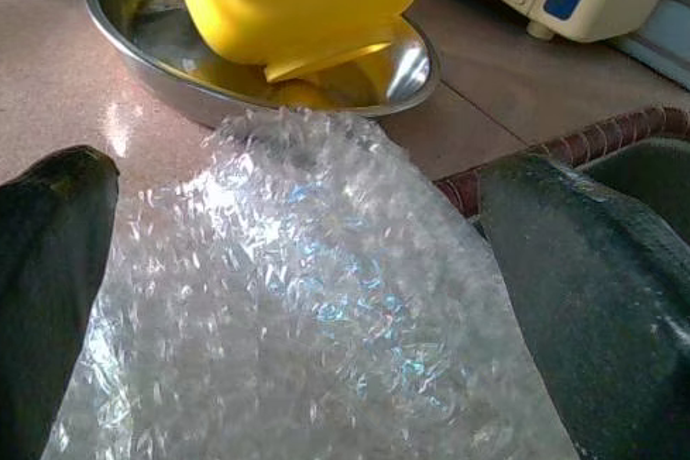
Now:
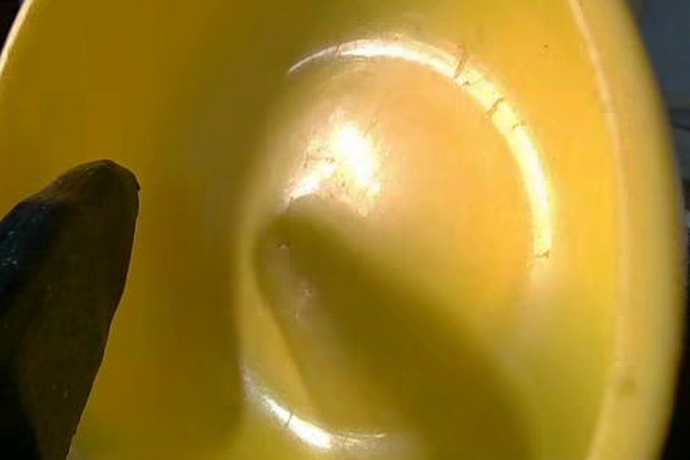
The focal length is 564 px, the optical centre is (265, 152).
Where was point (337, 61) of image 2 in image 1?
out of view
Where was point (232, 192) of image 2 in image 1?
out of view
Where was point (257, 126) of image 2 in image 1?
out of view
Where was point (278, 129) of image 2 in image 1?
out of view
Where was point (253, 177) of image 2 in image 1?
out of view
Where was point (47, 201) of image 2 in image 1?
on the gripper
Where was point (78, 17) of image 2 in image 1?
out of view
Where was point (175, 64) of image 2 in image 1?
out of view
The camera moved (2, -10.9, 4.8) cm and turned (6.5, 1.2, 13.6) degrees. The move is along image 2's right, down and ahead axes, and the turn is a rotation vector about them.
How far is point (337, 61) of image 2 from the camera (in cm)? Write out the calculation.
In image 1: out of view, so can't triangulate
Depth by eye ~ 11.4 cm
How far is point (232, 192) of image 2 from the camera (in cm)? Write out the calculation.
In image 1: out of view, so can't triangulate
Depth by eye ~ 12.7 cm
